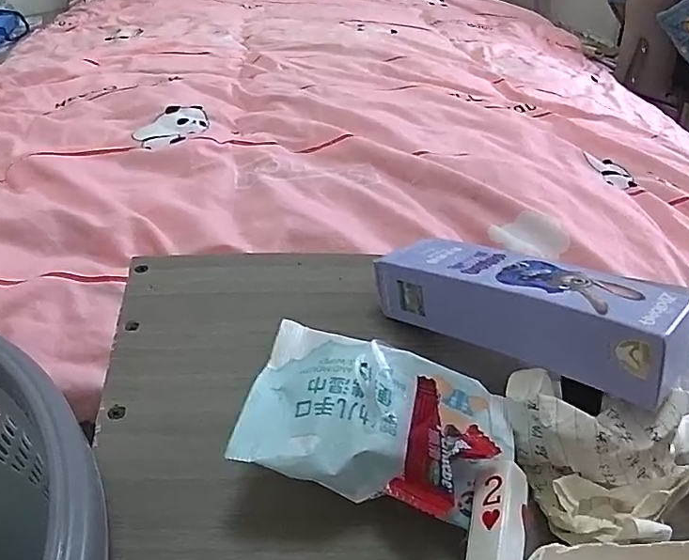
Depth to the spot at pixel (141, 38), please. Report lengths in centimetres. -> 111.3 cm
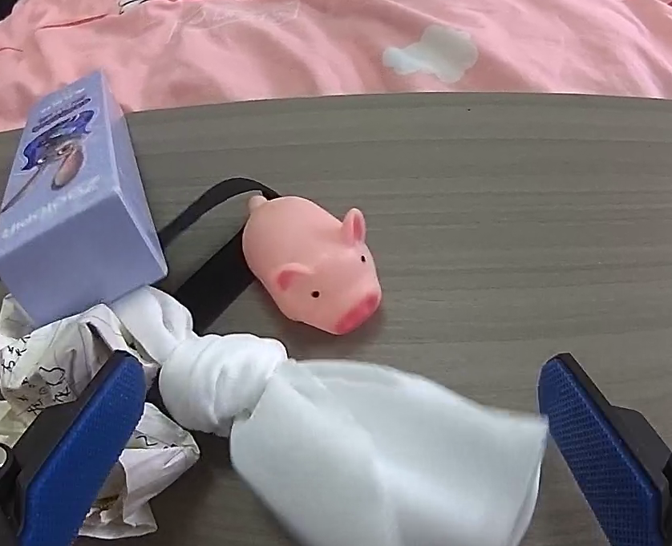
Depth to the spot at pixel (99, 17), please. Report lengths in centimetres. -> 51.1 cm
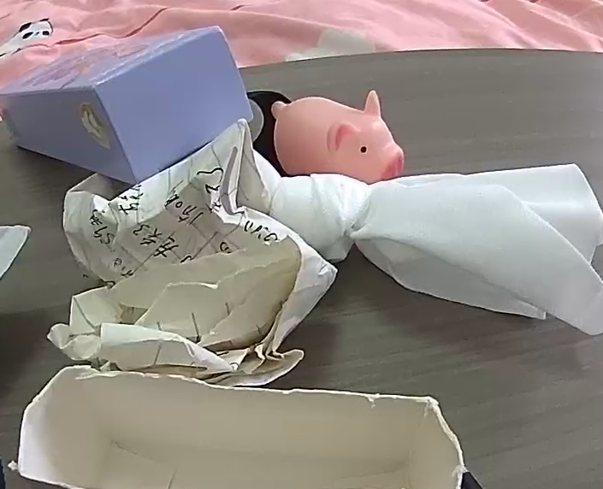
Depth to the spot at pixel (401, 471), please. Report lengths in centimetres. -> 10.0 cm
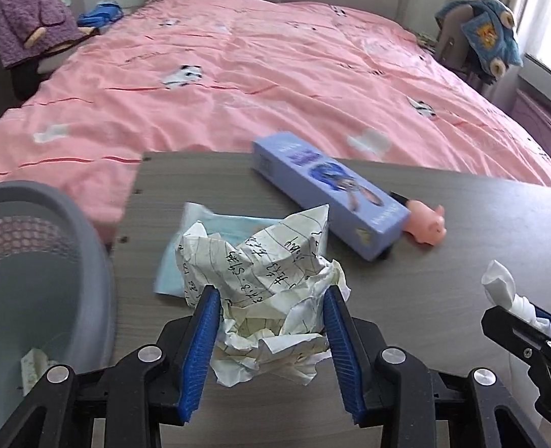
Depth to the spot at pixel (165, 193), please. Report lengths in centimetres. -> 27.2 cm
